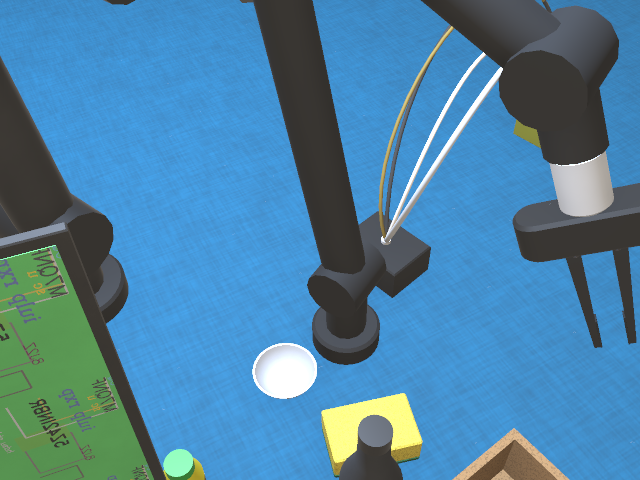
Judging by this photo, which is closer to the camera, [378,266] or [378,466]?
[378,466]

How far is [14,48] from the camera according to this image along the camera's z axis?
1.436 meters

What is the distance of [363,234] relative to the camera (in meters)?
1.003

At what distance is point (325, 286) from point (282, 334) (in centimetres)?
15.6

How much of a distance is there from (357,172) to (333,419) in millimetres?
475

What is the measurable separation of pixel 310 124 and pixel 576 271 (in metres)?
0.280

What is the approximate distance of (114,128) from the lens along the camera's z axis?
1256 mm

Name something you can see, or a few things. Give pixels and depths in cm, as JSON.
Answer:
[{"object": "bowl", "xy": [284, 370], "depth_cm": 90.7}]

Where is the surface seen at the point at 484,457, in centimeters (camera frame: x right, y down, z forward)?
(17.3, 22.9, 74.8)

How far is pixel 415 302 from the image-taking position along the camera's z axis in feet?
3.228

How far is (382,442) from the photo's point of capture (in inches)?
23.34

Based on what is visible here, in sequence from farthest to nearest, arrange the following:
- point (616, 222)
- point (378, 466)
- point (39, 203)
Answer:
point (39, 203)
point (378, 466)
point (616, 222)

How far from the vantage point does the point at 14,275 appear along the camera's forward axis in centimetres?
41.3

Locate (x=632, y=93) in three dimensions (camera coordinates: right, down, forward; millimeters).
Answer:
(575, -269, 1308)

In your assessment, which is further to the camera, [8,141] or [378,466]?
[8,141]

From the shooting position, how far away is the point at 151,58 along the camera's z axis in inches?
55.35

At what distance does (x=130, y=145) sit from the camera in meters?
1.223

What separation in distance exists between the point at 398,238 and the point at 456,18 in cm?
49.5
